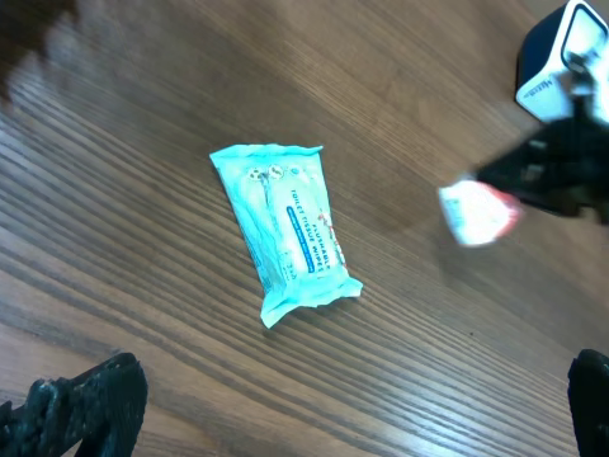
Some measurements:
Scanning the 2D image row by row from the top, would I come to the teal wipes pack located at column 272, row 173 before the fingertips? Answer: yes
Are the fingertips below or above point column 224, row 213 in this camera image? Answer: below
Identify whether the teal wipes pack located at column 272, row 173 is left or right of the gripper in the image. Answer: left
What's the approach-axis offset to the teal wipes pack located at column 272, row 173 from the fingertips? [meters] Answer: approximately 0.202 m
